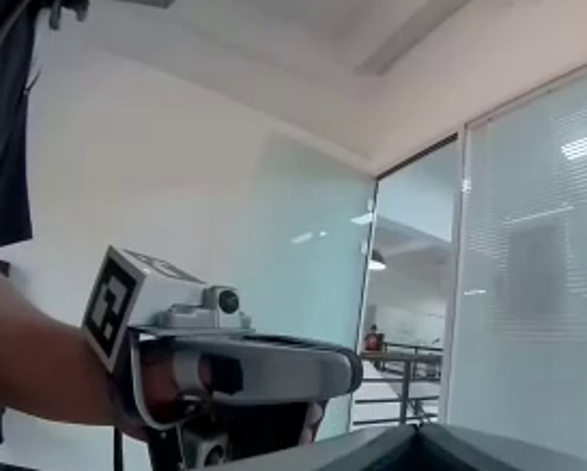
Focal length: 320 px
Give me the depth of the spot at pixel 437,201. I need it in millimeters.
~1734 mm
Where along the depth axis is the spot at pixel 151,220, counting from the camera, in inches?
~73.9 in
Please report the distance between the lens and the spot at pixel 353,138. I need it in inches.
~97.0 in
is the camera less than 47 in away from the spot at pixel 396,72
Nope
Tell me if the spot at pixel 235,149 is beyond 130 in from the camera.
Nope
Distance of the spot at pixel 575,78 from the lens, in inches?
~38.3 in
